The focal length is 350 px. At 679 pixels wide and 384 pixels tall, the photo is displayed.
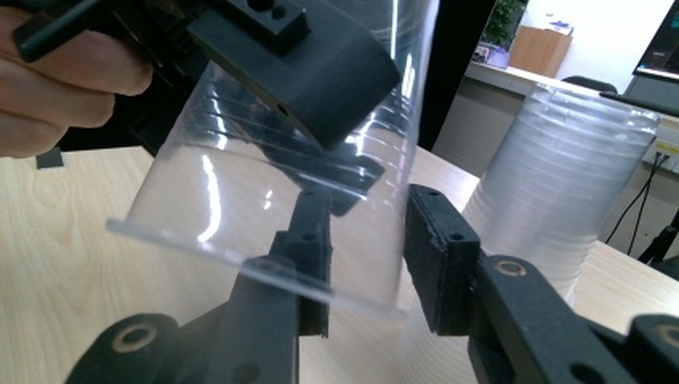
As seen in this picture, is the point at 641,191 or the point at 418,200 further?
the point at 641,191

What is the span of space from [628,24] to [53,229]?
3.888 metres

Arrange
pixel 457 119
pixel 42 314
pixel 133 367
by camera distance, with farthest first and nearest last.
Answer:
pixel 457 119, pixel 42 314, pixel 133 367

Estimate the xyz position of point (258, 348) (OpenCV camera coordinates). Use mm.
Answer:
(-12, 23, 51)

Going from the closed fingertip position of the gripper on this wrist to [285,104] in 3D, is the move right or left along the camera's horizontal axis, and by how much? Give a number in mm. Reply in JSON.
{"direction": "left", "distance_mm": 19}

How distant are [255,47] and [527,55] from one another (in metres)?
4.141

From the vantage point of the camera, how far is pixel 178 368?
5.5cm

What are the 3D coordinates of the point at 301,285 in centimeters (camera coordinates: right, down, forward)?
(-0.7, 1.8, 6.6)

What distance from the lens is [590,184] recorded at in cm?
14.1

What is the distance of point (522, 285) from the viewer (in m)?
0.065

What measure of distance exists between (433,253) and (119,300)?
0.766ft

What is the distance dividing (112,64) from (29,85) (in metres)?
0.026

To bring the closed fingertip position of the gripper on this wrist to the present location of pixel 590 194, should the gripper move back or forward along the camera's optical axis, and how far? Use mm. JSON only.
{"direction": "forward", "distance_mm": 30}

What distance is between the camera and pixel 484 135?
165.1 cm

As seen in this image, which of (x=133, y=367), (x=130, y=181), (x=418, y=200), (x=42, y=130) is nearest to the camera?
(x=133, y=367)

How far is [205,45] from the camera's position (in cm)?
7.3

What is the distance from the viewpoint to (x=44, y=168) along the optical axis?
0.345 metres

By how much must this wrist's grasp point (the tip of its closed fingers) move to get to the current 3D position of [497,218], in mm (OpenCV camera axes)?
(66, 6, 51)

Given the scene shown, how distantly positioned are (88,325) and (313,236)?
0.700ft

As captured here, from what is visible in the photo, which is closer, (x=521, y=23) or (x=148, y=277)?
(x=148, y=277)

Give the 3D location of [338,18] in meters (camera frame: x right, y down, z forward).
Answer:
(0.000, -0.035, 0.070)

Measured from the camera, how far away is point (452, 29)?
116.5cm

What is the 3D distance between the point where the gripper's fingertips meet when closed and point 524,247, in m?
0.087

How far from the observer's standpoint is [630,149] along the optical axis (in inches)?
5.44

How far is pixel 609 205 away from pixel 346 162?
0.404 ft

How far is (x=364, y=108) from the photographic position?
0.072 meters

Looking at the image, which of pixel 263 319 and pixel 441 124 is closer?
pixel 263 319
